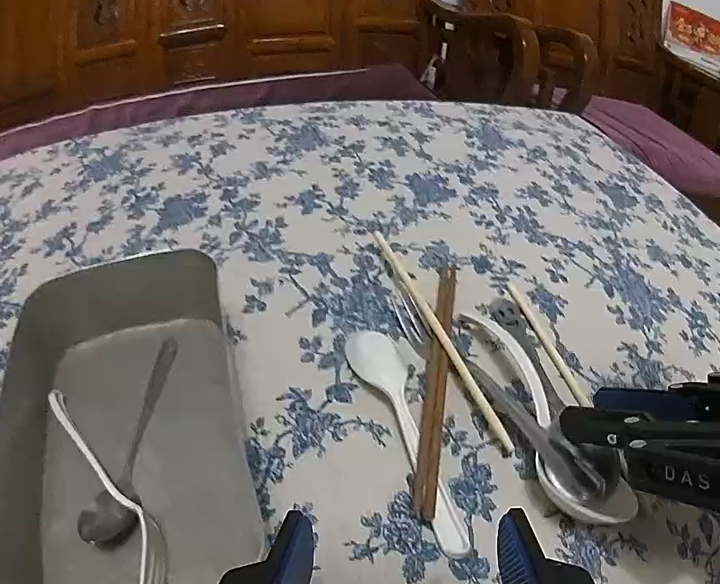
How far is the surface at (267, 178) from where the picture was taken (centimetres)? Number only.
48.2
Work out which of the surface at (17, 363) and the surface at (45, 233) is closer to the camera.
surface at (17, 363)
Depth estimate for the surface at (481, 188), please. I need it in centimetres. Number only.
49.0
